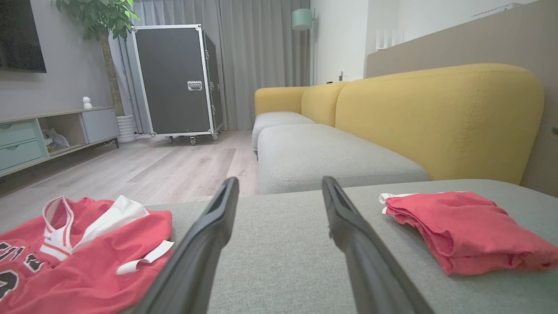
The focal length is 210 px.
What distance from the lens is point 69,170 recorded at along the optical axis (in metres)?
1.806

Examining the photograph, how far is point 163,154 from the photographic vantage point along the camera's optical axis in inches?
88.20

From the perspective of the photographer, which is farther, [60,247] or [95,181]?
[95,181]

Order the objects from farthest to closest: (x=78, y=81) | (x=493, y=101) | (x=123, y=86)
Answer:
(x=123, y=86) > (x=78, y=81) > (x=493, y=101)

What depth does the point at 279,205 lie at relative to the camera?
0.415 m

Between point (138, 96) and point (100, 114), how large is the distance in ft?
3.841

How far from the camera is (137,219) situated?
0.283 m

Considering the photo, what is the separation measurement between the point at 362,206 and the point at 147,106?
269.9cm

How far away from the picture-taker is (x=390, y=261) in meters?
0.061

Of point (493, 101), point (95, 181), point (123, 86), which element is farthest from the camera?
point (123, 86)

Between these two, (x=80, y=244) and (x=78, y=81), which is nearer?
(x=80, y=244)

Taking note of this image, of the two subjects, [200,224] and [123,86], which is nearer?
[200,224]

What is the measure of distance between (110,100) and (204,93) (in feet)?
5.184

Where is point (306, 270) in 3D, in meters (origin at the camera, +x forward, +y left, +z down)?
(0.252, -0.032, 0.123)

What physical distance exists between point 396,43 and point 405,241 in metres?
1.933

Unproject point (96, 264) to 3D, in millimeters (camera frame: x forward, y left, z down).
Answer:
(239, 213, 115)

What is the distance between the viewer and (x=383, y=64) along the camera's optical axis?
154.0cm

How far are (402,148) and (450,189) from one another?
0.469m

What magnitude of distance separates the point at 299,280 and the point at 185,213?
0.258 metres

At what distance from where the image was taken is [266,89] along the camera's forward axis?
2.842 meters

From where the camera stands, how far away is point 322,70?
9.543 ft

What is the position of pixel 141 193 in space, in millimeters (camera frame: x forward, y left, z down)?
(1351, 884, 175)

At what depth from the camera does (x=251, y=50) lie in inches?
132.60
